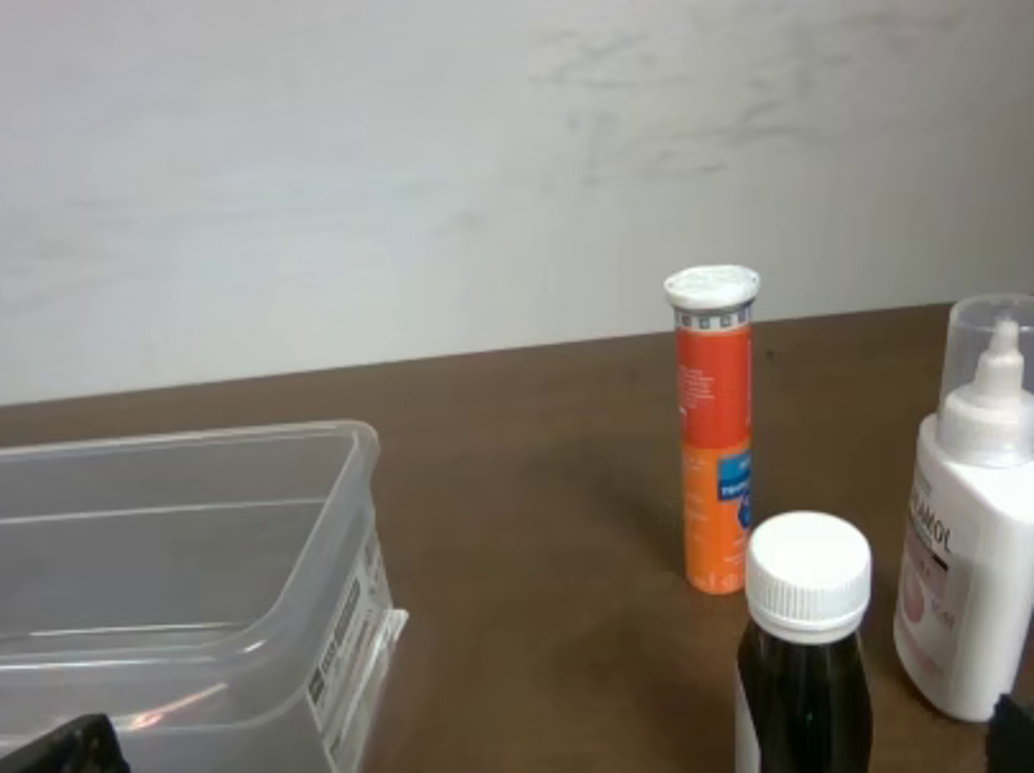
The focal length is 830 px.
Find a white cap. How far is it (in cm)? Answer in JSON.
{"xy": [810, 565], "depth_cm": 20.2}
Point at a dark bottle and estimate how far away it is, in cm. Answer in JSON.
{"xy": [802, 687], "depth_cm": 21.0}
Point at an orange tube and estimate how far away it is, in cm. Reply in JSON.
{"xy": [708, 292], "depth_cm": 29.4}
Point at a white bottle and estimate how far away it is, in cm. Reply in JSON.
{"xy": [984, 498], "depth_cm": 24.1}
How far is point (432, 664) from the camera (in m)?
0.348
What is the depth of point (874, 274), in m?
0.596
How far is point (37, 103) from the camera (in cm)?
56.6
